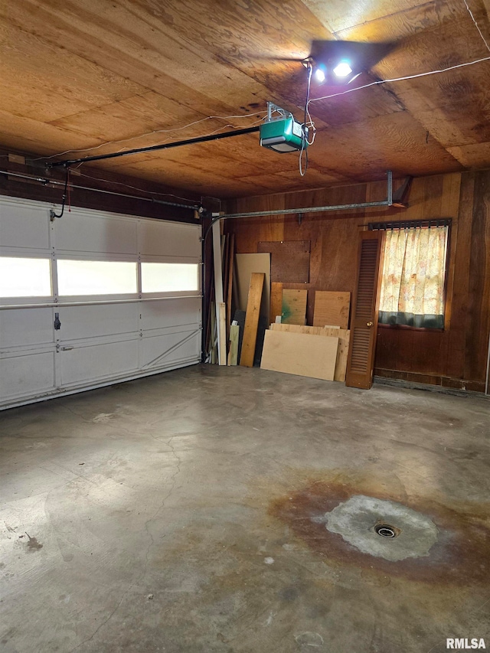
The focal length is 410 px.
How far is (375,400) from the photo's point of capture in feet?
16.2

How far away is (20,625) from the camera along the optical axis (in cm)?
178

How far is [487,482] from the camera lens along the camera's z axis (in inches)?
119

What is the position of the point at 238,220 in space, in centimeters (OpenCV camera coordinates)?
(-11, -183, 711)

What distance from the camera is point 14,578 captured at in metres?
2.06

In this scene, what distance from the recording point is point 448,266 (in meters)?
5.20

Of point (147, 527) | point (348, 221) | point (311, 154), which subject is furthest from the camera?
point (348, 221)

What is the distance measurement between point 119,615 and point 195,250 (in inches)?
219

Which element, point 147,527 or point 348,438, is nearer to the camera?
point 147,527

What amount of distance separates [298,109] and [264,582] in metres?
3.25

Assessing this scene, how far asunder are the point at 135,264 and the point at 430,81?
4.22 meters

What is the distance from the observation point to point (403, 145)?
160 inches

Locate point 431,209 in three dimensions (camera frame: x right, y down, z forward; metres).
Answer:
(2.41, -1.51, 5.30)

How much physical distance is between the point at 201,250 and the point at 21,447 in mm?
4238

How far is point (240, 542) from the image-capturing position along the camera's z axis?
2336mm

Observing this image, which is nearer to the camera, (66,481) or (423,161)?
(66,481)

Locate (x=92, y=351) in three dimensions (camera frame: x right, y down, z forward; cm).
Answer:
(-198, 33, 531)

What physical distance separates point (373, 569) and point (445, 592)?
34 centimetres

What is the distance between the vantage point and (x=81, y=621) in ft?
5.89

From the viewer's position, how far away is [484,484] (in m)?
2.98

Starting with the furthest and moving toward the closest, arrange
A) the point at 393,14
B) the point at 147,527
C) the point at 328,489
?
the point at 328,489 → the point at 147,527 → the point at 393,14

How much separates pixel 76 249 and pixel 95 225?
1.42 feet
